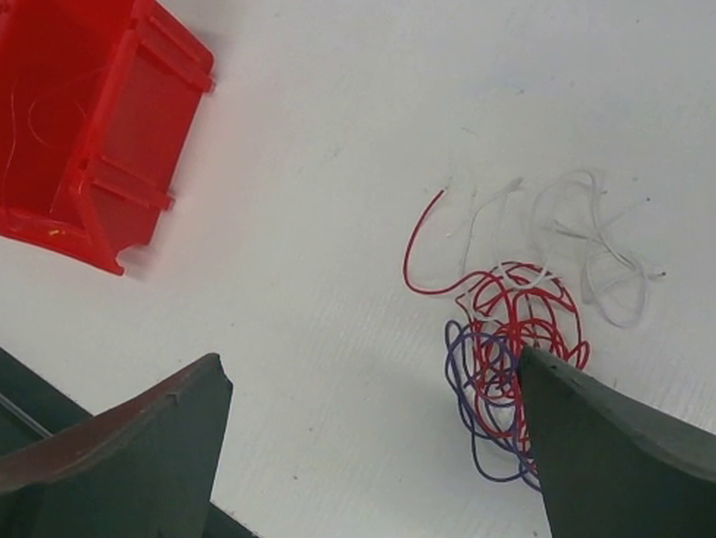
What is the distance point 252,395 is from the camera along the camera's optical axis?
1.149ft

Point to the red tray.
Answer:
(69,110)

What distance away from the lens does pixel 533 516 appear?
0.279 metres

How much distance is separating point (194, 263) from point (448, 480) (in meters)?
0.216

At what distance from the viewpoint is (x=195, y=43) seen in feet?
1.301

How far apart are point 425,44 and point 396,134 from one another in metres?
0.061

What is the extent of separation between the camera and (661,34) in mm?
310

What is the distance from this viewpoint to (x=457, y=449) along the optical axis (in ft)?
0.983

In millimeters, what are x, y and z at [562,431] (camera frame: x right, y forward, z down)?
(42, 113, 33)

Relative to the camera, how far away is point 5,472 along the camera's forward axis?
0.076 m

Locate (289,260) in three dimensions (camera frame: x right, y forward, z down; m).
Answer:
(-0.043, 0.362, -0.005)

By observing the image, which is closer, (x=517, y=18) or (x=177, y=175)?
(x=517, y=18)

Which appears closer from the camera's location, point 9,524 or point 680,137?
point 9,524

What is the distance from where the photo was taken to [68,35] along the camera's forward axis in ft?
1.386

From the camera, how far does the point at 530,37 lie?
337mm

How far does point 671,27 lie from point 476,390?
22.5cm

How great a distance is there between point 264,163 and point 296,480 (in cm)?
20.2

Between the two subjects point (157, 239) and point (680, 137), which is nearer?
point (680, 137)
